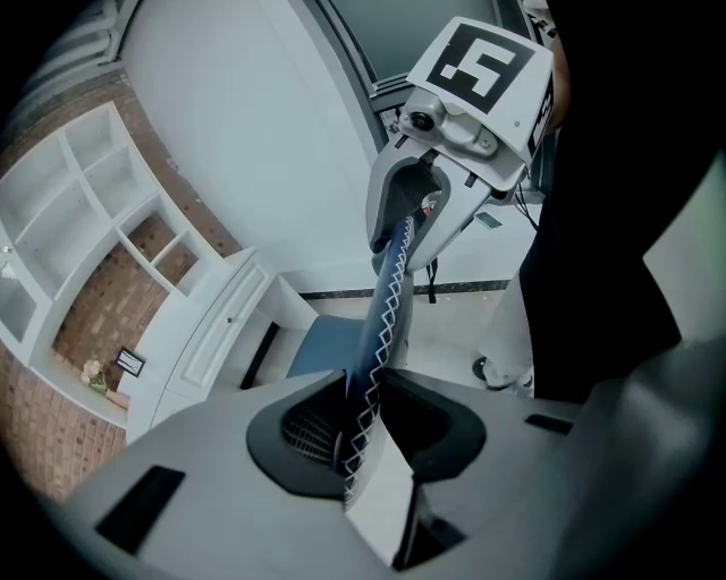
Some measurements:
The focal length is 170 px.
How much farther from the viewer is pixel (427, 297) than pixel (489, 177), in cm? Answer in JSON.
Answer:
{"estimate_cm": 94.4}
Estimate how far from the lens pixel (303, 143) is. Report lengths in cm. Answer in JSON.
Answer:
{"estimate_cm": 55.1}
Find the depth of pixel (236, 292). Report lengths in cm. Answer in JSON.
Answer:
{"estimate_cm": 56.4}
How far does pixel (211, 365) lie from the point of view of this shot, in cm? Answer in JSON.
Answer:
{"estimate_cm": 44.6}
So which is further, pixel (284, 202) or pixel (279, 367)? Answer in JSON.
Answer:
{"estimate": "pixel (279, 367)"}
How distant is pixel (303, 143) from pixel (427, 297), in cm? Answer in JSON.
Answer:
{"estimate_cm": 103.6}
